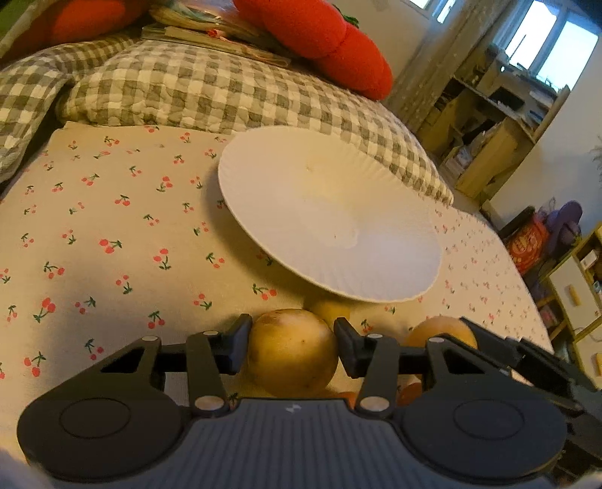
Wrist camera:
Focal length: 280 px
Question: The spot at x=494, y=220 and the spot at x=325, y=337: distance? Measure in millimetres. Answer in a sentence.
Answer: The 3D distance between the spot at x=494, y=220 and the spot at x=325, y=337 comes to 2078mm.

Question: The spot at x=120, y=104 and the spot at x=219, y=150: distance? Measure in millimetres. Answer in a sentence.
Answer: The 3D distance between the spot at x=120, y=104 and the spot at x=219, y=150 comes to 127mm.

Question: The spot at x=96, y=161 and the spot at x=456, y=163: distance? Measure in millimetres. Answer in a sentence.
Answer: The 3D distance between the spot at x=96, y=161 and the spot at x=456, y=163 comes to 2132mm.

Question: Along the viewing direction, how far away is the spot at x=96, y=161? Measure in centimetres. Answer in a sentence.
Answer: Relative to the camera, the spot at x=96, y=161 sits at a depth of 20.2cm.

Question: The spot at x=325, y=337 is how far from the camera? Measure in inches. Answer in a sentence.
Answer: The estimated depth of the spot at x=325, y=337 from the camera is 5.1in.

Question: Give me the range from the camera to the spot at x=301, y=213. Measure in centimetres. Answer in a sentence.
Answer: From where the picture was taken, the spot at x=301, y=213 is about 24.9cm away.

